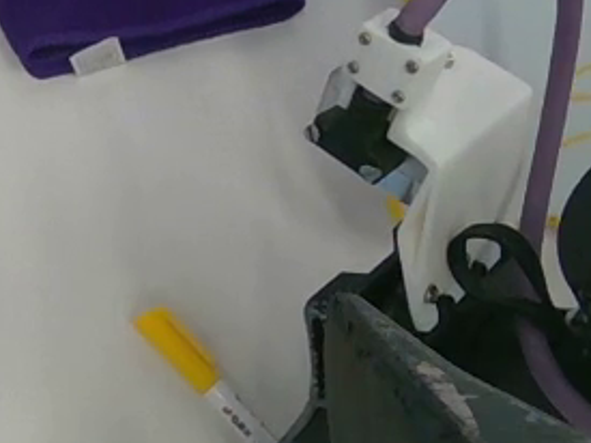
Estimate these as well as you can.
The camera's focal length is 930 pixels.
Check if the point at (370, 82) is closer to camera than the point at (82, 108). -> Yes
Let me know the depth of the point at (11, 168). Report lengths in cm. -> Seen from the camera, the point at (11, 168) lies at a depth of 39.8 cm.
Tell me how far into the scene the point at (364, 192) sits, measured from the camera. Report lengths in cm. -> In camera coordinates, the point at (364, 192) has a depth of 43.5 cm.
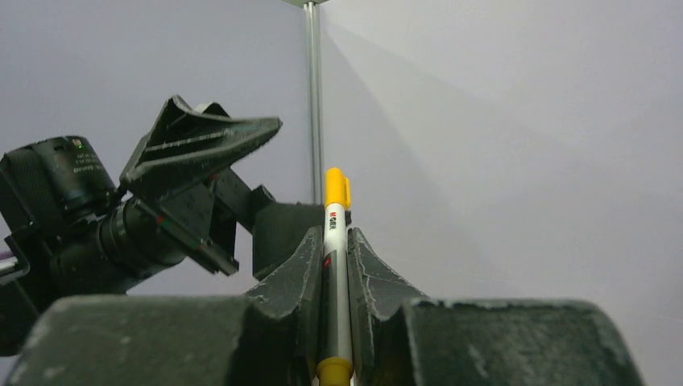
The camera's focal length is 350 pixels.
Check if the point at (279, 170) is closer to camera than the point at (451, 112). -> No
Let me know the depth of the point at (325, 337). Report lengths in cm. -> Seen from the camera, the point at (325, 337) lies at a depth of 9.5 cm.
Tell me how far into the scene the point at (446, 281) sits, measured from the camera. Report lengths in cm. -> In camera coordinates, the point at (446, 281) has a depth of 82.0 cm.
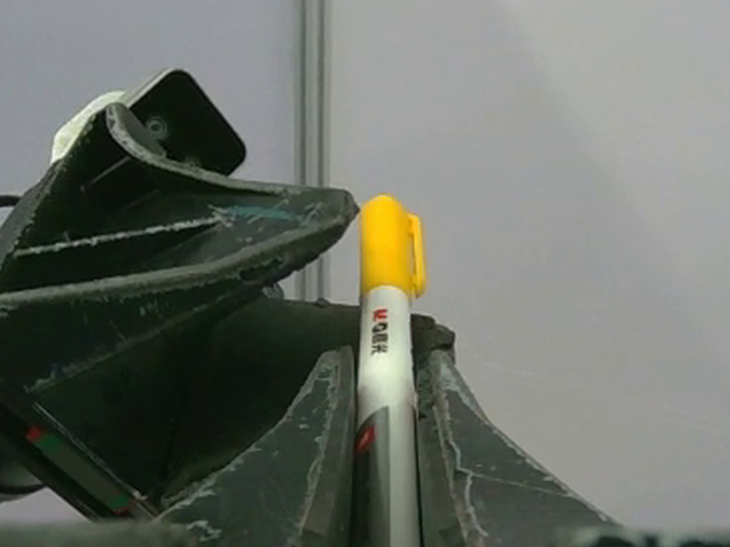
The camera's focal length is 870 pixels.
Check if the point at (137, 379) is closer to camera than the point at (324, 115). -> Yes
Let me know the depth of the point at (190, 194). Report lengths in cm. -> Seen from the camera, the point at (190, 194) lies at a depth of 21.3 cm.
Tell me how far into the scene the point at (556, 55) sits, measured from the camera. Report lengths in cm. -> In camera coordinates, the point at (556, 55) has a depth of 80.9 cm.
